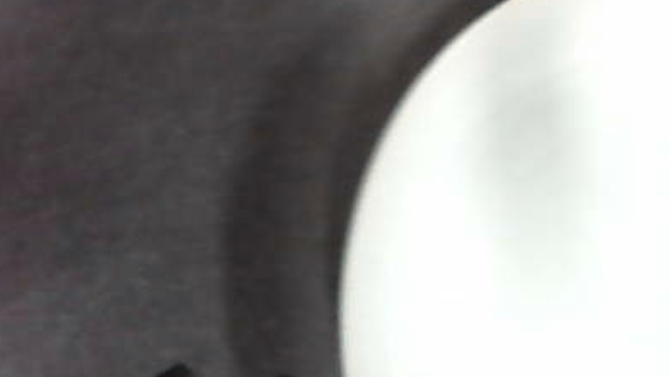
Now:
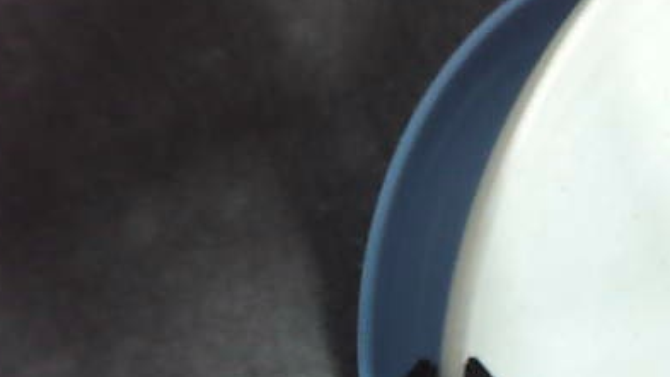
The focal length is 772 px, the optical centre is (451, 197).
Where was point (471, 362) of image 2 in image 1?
on the gripper
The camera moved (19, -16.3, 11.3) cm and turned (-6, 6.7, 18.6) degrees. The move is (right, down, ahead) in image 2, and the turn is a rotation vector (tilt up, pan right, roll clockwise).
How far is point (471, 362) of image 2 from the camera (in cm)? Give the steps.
Same point in image 1: it moves with the camera, so can't triangulate
Estimated depth: about 12.1 cm
